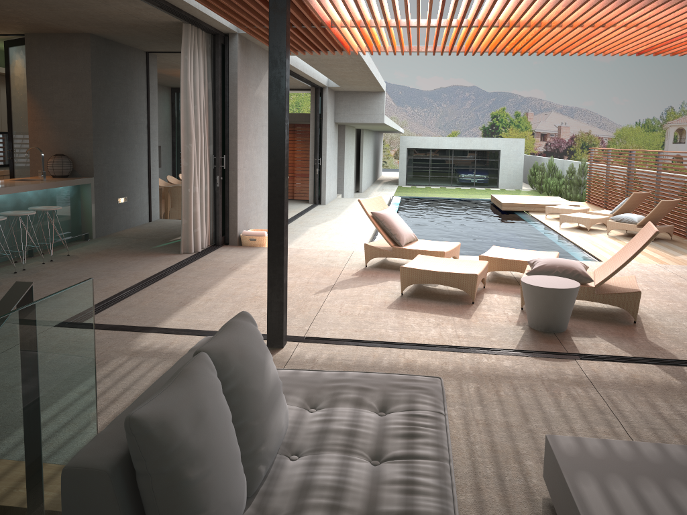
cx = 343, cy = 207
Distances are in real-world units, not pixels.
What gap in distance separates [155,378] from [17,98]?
717cm

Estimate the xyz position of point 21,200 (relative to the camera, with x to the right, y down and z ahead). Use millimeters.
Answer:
(-3982, -94, 7323)

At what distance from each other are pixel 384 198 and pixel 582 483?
16.8 metres

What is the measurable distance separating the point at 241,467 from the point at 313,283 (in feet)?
15.2

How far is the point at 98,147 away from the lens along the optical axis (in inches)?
344

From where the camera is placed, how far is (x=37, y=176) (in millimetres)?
8749

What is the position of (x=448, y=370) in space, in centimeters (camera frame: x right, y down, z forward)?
(70, 109, 398)

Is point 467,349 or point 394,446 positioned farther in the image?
point 467,349

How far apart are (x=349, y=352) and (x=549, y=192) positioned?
25764 mm

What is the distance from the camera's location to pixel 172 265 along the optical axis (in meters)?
7.00

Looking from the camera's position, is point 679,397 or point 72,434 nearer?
point 72,434

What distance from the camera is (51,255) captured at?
293 inches

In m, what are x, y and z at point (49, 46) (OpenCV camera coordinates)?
(-4.22, -2.31, 8.51)

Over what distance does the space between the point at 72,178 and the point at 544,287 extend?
667 centimetres

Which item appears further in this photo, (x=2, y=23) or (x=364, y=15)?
(x=2, y=23)

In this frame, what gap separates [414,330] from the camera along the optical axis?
486 cm

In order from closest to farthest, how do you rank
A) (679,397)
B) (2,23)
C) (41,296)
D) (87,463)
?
1. (87,463)
2. (679,397)
3. (41,296)
4. (2,23)

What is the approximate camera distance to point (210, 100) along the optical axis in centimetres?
822

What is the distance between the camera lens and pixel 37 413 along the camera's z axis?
1965mm

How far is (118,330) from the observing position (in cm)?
464

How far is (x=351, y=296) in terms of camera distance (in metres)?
5.87

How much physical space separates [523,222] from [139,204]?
8558 mm

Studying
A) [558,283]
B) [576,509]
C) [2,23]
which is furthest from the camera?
[2,23]
